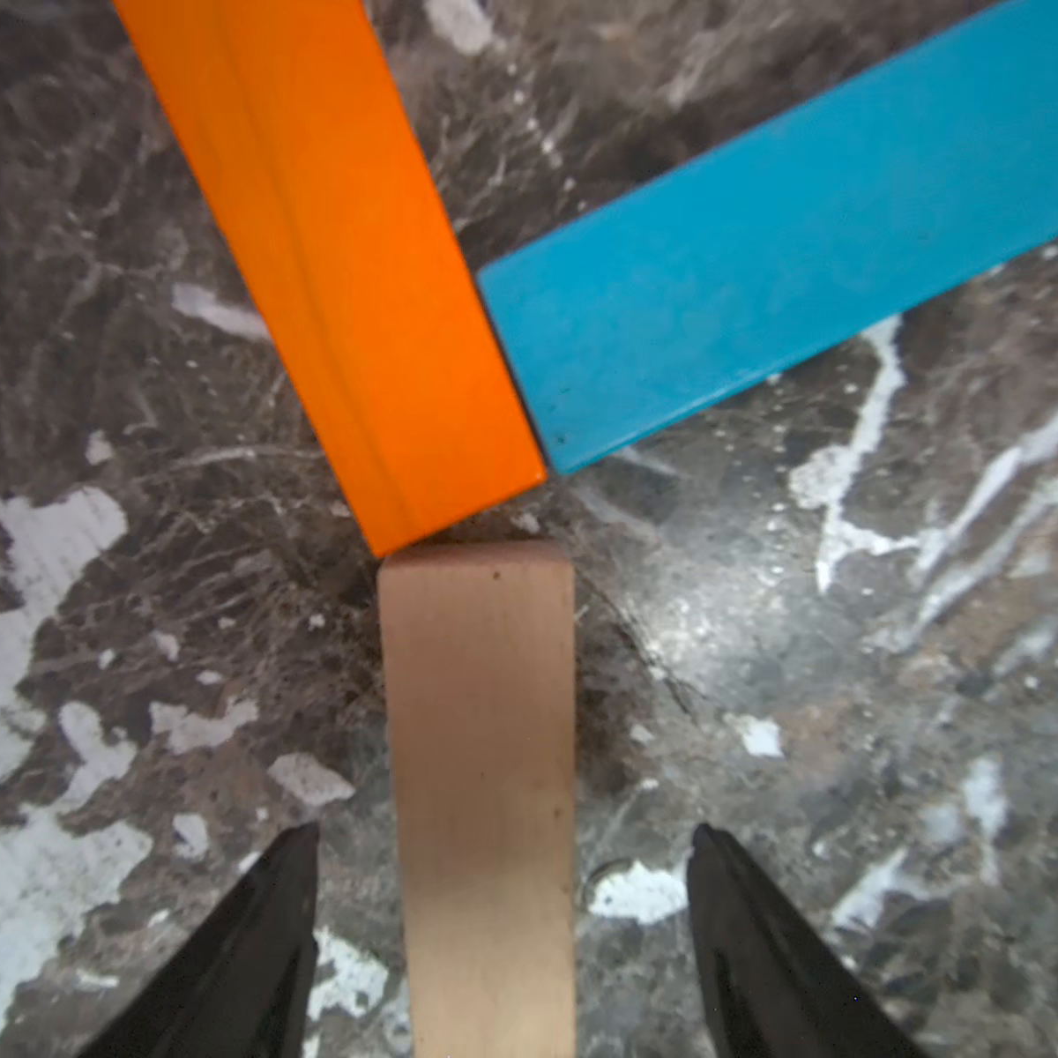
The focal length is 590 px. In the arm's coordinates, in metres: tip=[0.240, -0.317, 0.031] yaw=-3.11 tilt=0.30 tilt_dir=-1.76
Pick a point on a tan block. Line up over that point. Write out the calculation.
Tan block: at (483, 732)
Spot straight below the gripper: (502, 854)
Gap right in the image ≈ -0.002 m
Gap up in the image ≈ 0.021 m
Image right, in the arm's axes = (cos(yaw), sin(yaw)) = (cos(-3.11), sin(-3.11)) = (-1.000, -0.032)
Image up, in the arm's axes = (-sin(yaw), cos(yaw)) = (0.032, -1.000)
Move = gap right × image right + gap up × image up = -0.002 × (-1.000, -0.032) + 0.021 × (0.032, -1.000) = (0.003, -0.021) m
Goal = tip + move = (0.240, -0.317) + (0.003, -0.021) = (0.243, -0.338) m
Length of the move = √(0.003² + (-0.021)²) = 0.021 m
Already lined up (within 0.02 m)? 0.021 ≥ 0.02, so no
